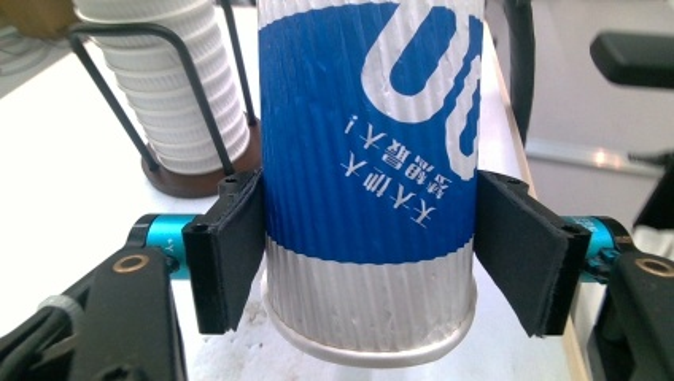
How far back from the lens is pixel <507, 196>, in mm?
80 millimetres
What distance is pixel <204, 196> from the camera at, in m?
0.266 metres
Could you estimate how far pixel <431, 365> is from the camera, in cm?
18.3 centimetres
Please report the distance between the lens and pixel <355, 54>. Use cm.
6.6 centimetres
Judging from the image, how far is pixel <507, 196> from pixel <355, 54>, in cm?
4.8 centimetres
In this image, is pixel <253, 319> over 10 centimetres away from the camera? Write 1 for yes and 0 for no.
1
